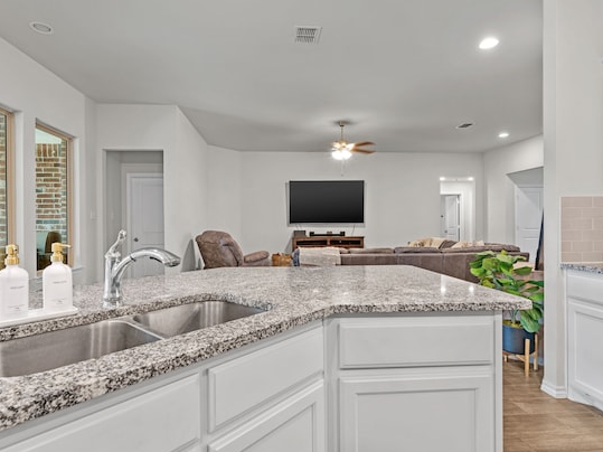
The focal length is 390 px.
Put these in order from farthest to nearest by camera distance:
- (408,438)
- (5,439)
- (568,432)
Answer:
(568,432) > (408,438) > (5,439)

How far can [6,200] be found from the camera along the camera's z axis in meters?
3.61

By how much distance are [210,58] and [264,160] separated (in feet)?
15.4

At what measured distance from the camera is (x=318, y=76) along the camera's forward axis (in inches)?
167

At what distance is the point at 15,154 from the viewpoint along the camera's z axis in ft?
12.0

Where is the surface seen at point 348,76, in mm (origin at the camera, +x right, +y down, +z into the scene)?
(503, -1609, 4264)

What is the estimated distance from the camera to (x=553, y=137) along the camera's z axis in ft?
8.69

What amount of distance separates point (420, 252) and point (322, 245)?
3.63 metres

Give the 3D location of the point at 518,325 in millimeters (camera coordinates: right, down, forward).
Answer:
(1679, 768, 3095)

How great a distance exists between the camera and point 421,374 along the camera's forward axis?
139 cm

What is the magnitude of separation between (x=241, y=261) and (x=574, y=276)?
3914mm

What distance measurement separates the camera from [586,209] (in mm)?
2633

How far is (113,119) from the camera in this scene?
5.13m

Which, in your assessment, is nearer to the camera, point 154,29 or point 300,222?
point 154,29

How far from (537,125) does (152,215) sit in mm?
6281

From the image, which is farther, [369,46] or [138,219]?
[138,219]

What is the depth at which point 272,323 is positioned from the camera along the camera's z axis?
43.0 inches

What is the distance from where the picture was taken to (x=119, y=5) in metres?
2.83

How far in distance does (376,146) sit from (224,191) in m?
3.25

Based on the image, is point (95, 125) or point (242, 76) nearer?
point (242, 76)

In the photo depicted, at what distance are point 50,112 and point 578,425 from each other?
5138 mm

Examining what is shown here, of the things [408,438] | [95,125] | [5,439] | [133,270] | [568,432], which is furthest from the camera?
[133,270]

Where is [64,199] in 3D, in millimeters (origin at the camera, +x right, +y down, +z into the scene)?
(-2873, -318, 4648)
